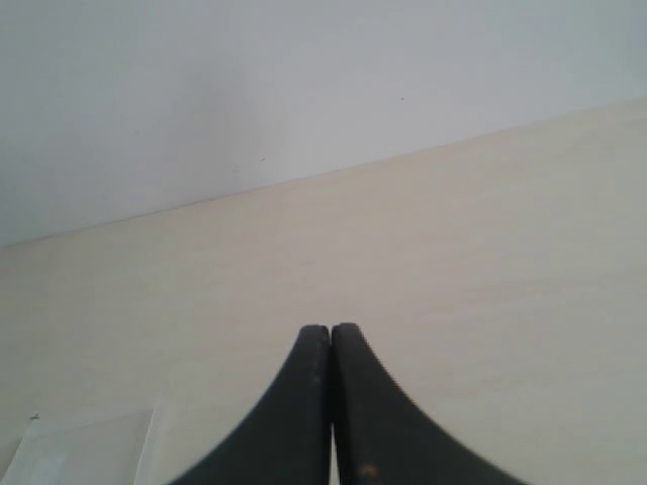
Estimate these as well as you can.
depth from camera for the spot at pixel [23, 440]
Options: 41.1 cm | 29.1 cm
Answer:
41.1 cm
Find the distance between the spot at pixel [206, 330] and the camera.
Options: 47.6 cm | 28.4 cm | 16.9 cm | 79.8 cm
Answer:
47.6 cm
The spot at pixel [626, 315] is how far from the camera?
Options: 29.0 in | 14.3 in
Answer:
14.3 in
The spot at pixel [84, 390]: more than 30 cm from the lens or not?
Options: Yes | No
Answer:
Yes
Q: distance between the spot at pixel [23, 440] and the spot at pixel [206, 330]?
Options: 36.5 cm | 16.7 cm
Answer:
16.7 cm
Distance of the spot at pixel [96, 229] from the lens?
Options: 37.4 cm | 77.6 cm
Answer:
77.6 cm
